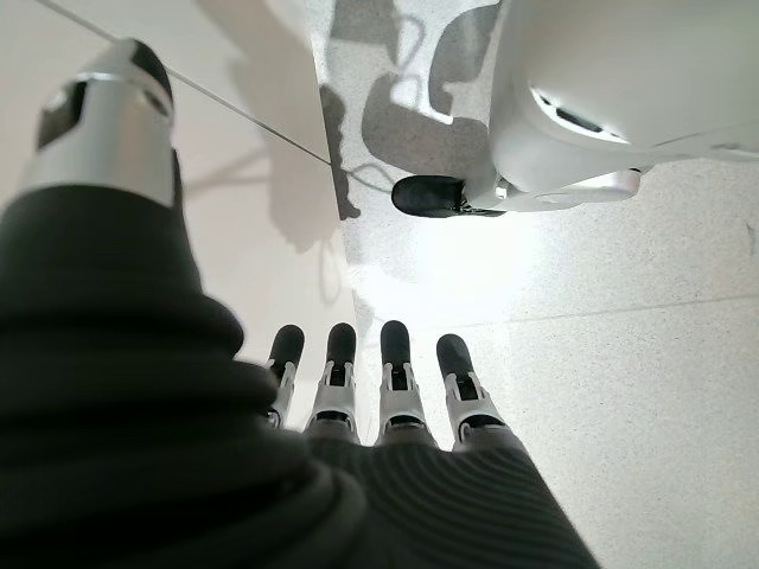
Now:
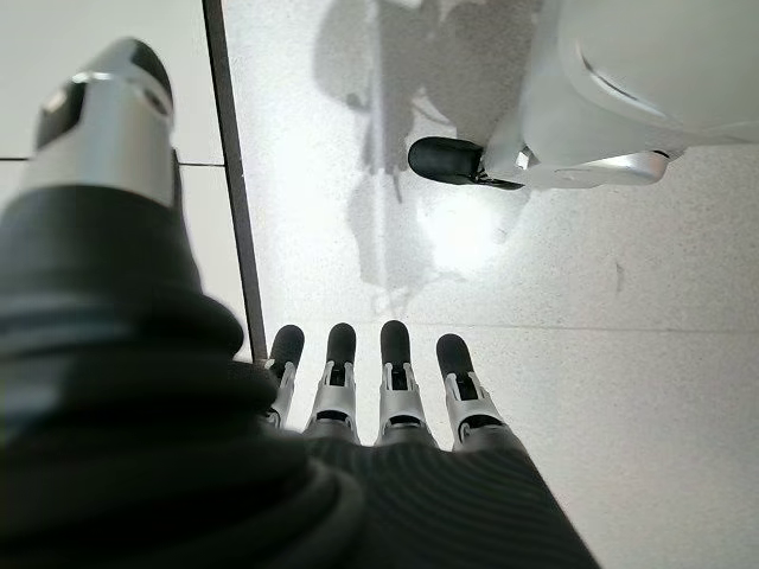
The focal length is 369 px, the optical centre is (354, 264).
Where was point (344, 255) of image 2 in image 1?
[449, 252]
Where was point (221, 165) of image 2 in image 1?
[329, 162]
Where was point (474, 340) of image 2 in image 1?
[606, 330]
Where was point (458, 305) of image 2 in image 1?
[582, 292]
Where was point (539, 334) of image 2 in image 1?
[676, 313]
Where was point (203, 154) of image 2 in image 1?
[320, 147]
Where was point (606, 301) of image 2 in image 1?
[741, 266]
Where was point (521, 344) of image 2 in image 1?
[658, 327]
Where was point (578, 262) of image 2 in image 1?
[706, 228]
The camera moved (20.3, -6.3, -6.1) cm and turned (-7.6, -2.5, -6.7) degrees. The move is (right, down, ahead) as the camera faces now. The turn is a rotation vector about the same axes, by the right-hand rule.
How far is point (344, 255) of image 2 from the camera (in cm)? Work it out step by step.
Same point in image 1: (449, 252)
Lens distortion: small
Without the rotation = (449, 252) rotated by (7.6, 2.5, 6.7) degrees = (471, 215)
Disparity in x = 471 - 344 = 127 px
Pixels from centre = 471 - 354 = 117 px
Depth = (focal length * move right - pixels from centre * move ahead) / disparity = (369 * 20.3 - 117 * (-6.1)) / 127 = (7490.7 - (-713.7)) / 127 = 8204.4 / 127 = 64.6 cm
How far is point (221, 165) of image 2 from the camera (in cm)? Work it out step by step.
Same point in image 1: (329, 162)
Lens distortion: small
Without the rotation = (329, 162) rotated by (7.6, 2.5, 6.7) degrees = (360, 106)
Disparity in x = 360 - 221 = 139 px
Pixels from centre = 360 - 354 = 6 px
Depth = (focal length * move right - pixels from centre * move ahead) / disparity = (369 * 20.3 - 6 * (-6.1)) / 139 = (7490.7 - (-36.6)) / 139 = 7527.3 / 139 = 54.2 cm
